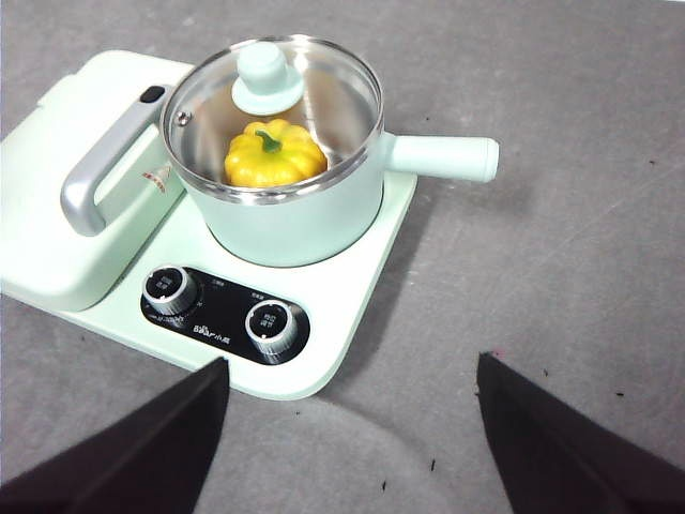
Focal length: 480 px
Looking at the picture, what's the actual width of the lid seen at (277, 110)? Tell me briefly.
I'd estimate 10.3 cm.
Can you estimate how long the lid seen at (277, 110) is? Tell me briefly.
I'd put the lid seen at (277, 110) at 15.2 cm.
Please give distance of the lid seen at (277, 110) from the steamer seen at (295, 220). Tell me briefly.
I'd say 7.2 cm.
